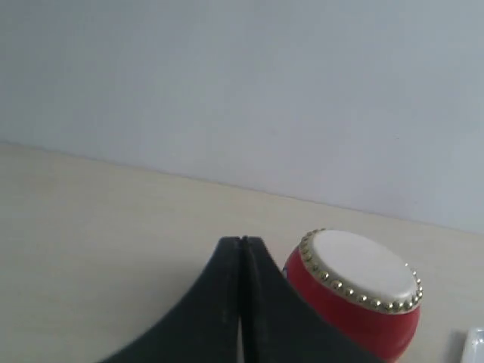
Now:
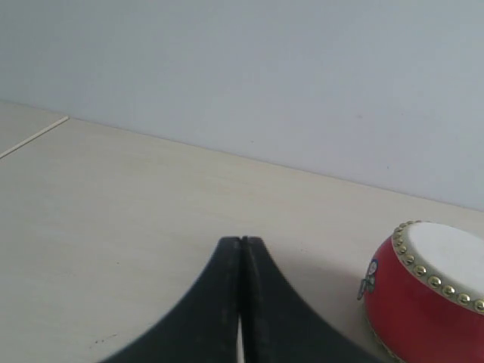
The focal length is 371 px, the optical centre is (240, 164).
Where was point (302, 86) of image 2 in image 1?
[218, 104]
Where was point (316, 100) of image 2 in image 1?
[232, 118]
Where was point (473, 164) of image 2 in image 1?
[372, 174]
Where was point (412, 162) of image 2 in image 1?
[321, 174]
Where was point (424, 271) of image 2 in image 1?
[327, 275]
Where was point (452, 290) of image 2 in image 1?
[351, 292]
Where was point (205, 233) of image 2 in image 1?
[119, 256]
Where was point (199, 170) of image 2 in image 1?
[114, 190]
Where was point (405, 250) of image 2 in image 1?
[310, 257]
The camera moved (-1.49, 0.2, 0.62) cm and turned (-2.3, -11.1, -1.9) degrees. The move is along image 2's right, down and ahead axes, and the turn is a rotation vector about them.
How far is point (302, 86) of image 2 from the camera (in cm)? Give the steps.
In image 1: (218, 104)
Lens distortion: small
Without the rotation = (218, 104) rotated by (2.3, 11.1, 1.9) degrees = (293, 89)
Parallax in x = 293 - 302 = -9 px, too small to triangulate
Estimated depth ≈ 62.0 cm
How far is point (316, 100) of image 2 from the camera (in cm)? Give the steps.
In image 1: (232, 118)
Lens distortion: small
Without the rotation = (232, 118) rotated by (2.3, 11.1, 1.9) degrees = (307, 103)
Parallax in x = 307 - 316 = -9 px, too small to triangulate
Estimated depth ≈ 62.9 cm
